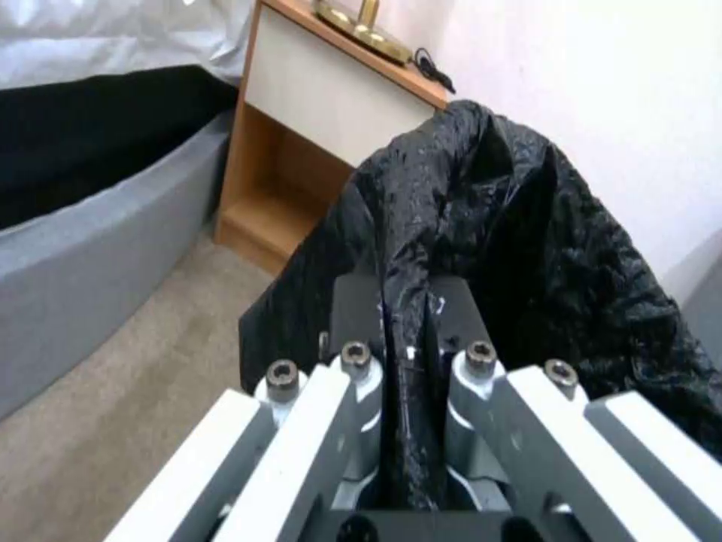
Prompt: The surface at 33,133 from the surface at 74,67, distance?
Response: Taking depth into account, the surface at 33,133 and the surface at 74,67 are 0.073 m apart.

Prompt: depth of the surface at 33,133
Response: Looking through the camera, the surface at 33,133 is about 0.413 m away.

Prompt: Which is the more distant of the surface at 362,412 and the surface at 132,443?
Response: Of the surface at 362,412 and the surface at 132,443, the camera is farther from the surface at 132,443.

